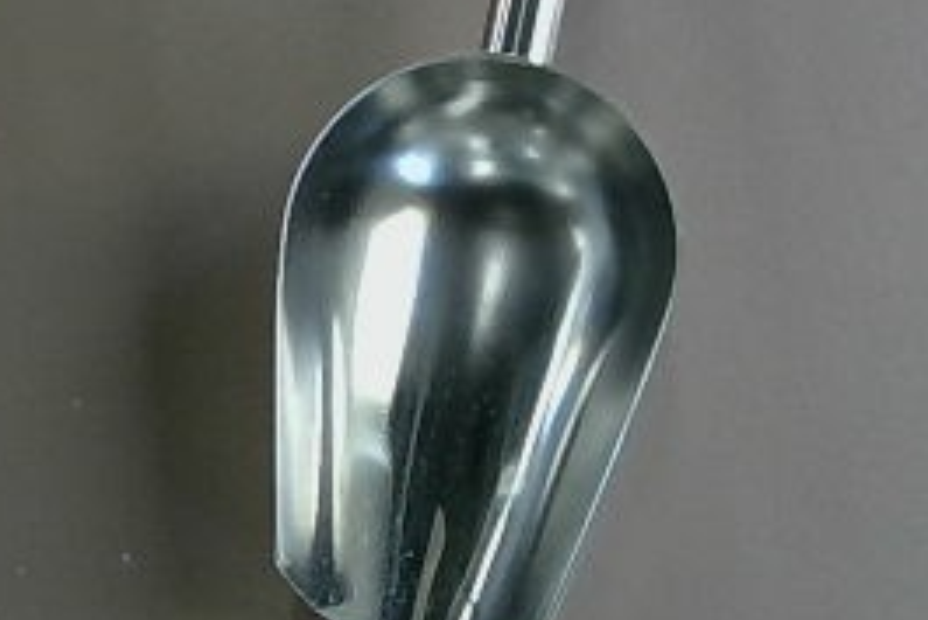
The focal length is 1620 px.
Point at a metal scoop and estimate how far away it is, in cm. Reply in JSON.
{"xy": [481, 243], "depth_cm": 40.8}
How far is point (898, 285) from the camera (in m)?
0.427
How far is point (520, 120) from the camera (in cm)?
39.9
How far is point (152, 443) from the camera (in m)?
0.421
